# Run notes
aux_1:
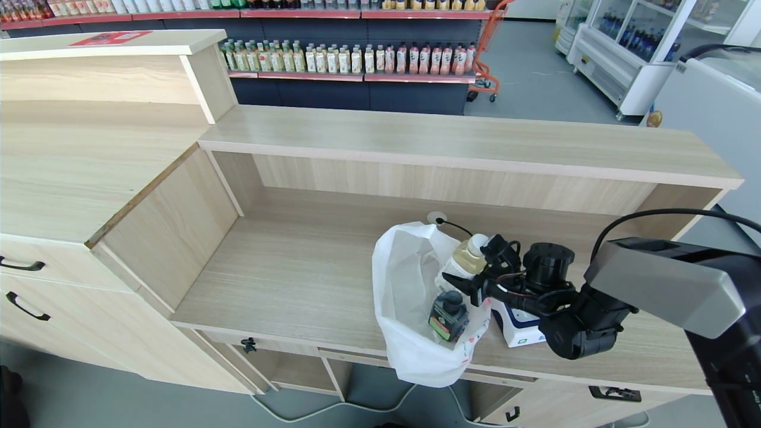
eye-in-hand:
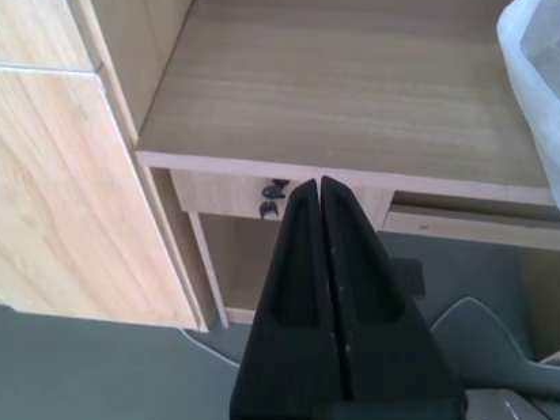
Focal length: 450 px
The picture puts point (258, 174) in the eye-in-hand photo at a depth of 51 centimeters.
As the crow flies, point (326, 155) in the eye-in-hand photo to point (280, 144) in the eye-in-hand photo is 5 centimeters.
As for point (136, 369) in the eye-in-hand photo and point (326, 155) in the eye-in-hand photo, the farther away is point (136, 369) in the eye-in-hand photo.
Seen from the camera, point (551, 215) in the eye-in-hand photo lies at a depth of 57 centimeters.
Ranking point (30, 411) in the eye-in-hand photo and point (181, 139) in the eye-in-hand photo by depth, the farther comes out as point (30, 411) in the eye-in-hand photo.
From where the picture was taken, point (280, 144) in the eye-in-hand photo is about 51 centimeters away.
